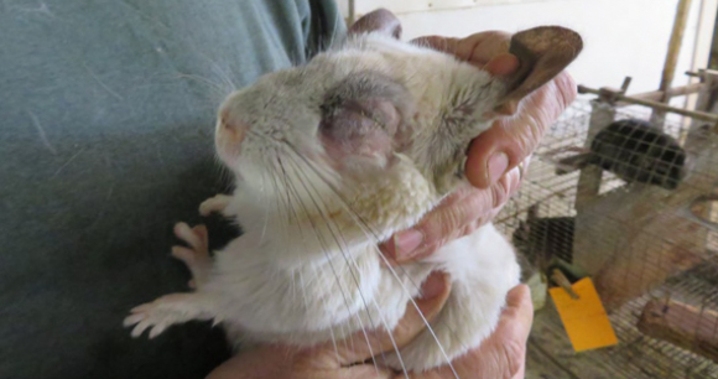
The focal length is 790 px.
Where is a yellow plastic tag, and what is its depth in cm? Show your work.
Location: (583, 316)
Opposite edges: (561, 287), (601, 347)
Size in pixels = sqrt((601 - 561)^2 + (347 - 287)^2) = 72 px
True size ≈ 9.4 cm
Distance from the camera = focal length * true size / size in pixels = 790 * 9.4 / 72 = 103.1 cm
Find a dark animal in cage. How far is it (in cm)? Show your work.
Location: (634, 154)
Opposite edges: (561, 160), (687, 160)
Size in pixels = 687 - 561 = 126 px
True size ≈ 17.5 cm
Distance from the camera = focal length * true size / size in pixels = 790 * 17.5 / 126 = 109.7 cm
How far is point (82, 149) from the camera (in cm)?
53.2
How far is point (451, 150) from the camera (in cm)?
53.2
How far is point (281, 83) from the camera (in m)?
0.53
